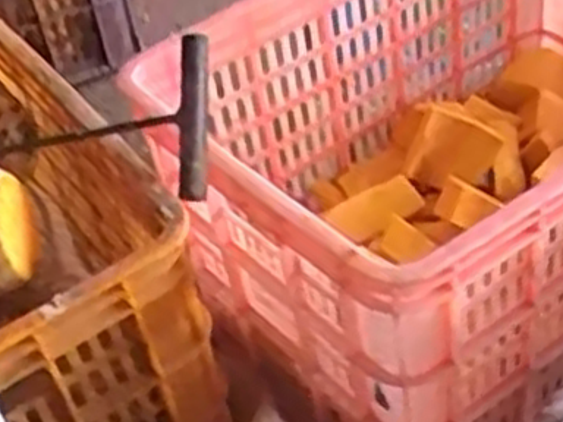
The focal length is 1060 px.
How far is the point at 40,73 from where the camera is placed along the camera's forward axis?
875 millimetres

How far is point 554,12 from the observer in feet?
3.73

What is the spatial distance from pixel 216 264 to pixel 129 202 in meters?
0.13

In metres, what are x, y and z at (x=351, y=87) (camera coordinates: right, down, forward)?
(0.068, -0.119, 1.024)

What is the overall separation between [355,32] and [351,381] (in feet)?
1.15

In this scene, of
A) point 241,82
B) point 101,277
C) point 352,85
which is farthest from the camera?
point 352,85

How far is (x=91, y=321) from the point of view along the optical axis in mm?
716

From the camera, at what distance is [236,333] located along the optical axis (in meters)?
0.94

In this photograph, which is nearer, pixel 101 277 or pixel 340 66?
pixel 101 277

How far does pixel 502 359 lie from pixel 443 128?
30.1 cm

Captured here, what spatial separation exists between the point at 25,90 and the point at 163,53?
14.6cm

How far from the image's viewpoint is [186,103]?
2.495 feet

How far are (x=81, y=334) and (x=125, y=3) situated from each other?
68.5 cm

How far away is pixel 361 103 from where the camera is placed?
104.2 centimetres

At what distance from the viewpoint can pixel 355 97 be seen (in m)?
1.03

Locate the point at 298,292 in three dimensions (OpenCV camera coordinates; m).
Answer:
(0.013, 0.061, 0.793)

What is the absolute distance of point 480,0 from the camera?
106.9 cm

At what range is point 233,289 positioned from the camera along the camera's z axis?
2.989ft

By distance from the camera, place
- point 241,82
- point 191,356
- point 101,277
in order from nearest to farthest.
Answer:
1. point 101,277
2. point 191,356
3. point 241,82

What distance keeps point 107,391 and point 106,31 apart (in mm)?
648

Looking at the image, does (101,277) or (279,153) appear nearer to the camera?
(101,277)

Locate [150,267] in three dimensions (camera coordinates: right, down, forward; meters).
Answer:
(-0.086, 0.038, 0.714)
